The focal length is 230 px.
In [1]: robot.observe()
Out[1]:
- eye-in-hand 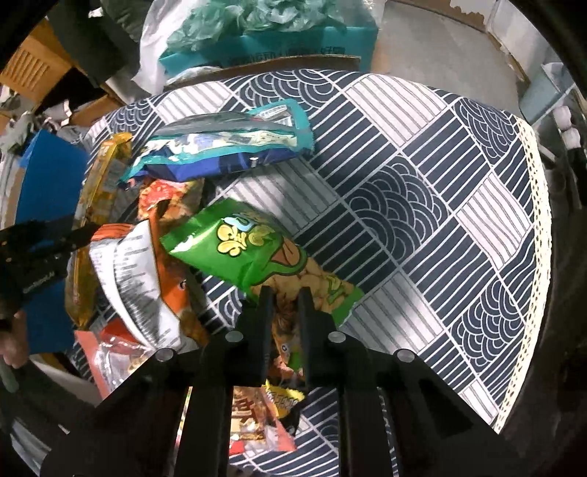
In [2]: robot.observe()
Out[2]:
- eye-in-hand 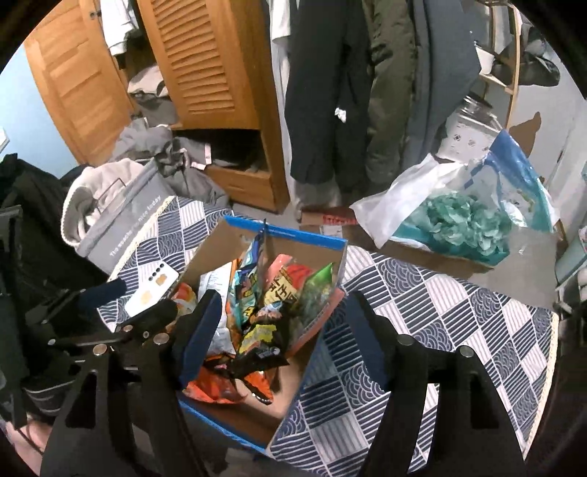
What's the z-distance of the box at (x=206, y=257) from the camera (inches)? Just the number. 14.7
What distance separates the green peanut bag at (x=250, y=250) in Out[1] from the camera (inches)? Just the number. 4.9
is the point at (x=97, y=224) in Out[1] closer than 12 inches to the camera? Yes.
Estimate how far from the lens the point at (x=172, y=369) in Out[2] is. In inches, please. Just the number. 2.5
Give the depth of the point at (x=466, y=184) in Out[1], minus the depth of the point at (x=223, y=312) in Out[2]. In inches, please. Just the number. -5.7
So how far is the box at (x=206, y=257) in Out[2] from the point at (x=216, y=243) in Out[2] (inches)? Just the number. 1.3
